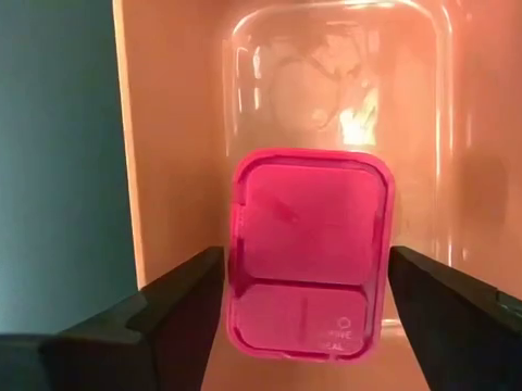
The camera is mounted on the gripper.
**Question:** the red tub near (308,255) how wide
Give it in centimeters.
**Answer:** approximately 4.6 cm

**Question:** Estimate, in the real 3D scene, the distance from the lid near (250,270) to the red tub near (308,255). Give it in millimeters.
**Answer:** approximately 17 mm

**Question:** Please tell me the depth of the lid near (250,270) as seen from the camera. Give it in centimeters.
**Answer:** approximately 10.3 cm

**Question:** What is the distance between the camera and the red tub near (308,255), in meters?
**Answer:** approximately 0.102 m

